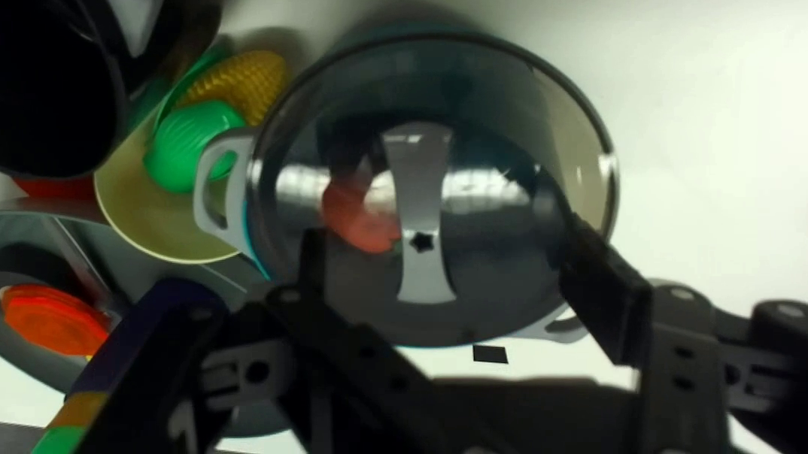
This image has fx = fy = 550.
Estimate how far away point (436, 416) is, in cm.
7.8
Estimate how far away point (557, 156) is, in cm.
15.5
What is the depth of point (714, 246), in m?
0.269
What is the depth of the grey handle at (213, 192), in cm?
18.3
